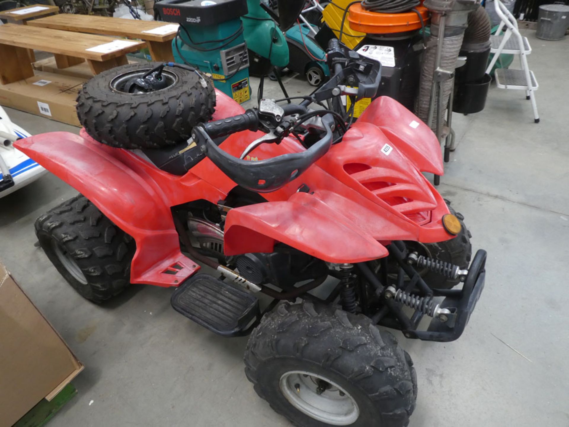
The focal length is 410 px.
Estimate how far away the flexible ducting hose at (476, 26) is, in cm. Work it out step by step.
Edge pixels: (481, 5), (473, 50)
Actual span ≈ 32.9 cm
Span in the image = √((481 - 473)² + (50 - 5)²) = 46 px
Distance from the camera = focal length × actual span / span in the image = 410 × 32.9 / 46 = 293.2 cm
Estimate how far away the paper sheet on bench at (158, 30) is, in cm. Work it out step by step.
Edge pixels: (144, 33), (178, 24)
Actual span ≈ 35.3 cm
Span in the image = √((178 - 144)² + (33 - 24)²) = 35 px
Distance from the camera = focal length × actual span / span in the image = 410 × 35.3 / 35 = 413.5 cm
